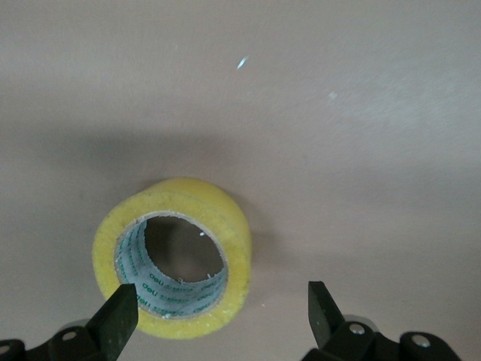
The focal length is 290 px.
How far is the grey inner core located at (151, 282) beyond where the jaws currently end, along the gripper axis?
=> 5.7 cm along the approach axis.
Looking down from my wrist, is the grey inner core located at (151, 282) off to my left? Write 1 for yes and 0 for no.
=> 1
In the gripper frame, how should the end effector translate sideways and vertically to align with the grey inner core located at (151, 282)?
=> Move the gripper 5.9 cm left and 2.4 cm down.
